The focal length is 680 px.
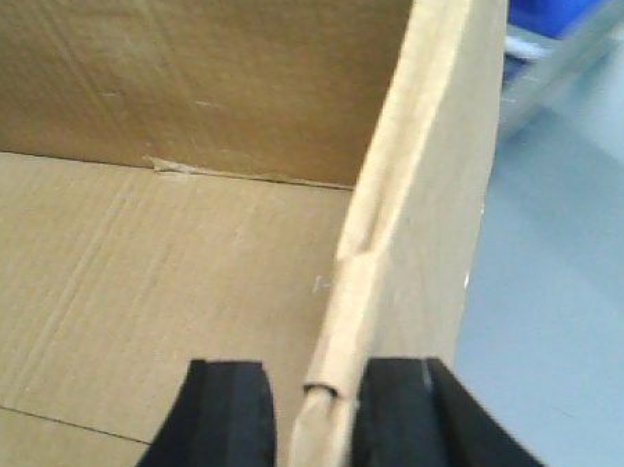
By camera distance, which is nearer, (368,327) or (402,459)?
(402,459)

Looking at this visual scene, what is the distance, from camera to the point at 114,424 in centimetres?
30.9

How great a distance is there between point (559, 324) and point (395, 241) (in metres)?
1.000

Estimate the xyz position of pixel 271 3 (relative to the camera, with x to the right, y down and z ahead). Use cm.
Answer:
(-1.6, -8.9, 26.2)

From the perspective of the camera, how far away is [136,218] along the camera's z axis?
371 mm

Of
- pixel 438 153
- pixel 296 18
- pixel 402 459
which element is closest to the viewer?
pixel 402 459

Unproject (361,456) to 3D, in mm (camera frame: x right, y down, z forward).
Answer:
(7, 31, 98)

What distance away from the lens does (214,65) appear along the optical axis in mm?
304

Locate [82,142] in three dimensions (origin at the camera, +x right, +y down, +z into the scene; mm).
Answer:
(-128, -51, 382)

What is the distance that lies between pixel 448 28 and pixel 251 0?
5.69 inches

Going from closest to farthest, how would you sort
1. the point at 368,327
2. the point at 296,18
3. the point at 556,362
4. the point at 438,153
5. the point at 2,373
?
the point at 368,327
the point at 438,153
the point at 296,18
the point at 2,373
the point at 556,362

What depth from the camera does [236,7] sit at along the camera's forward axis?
270mm

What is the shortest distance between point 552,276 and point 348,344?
1.019m

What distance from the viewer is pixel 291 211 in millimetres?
352

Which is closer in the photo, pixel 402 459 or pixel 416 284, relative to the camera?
pixel 402 459

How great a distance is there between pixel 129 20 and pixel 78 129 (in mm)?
103

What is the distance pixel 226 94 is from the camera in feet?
1.049

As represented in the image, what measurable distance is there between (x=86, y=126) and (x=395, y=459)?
0.321 meters

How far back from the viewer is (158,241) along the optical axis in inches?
14.20

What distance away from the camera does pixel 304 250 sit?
340mm

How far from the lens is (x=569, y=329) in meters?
1.041

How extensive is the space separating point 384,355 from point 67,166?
0.324 m

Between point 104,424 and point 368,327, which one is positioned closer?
point 368,327
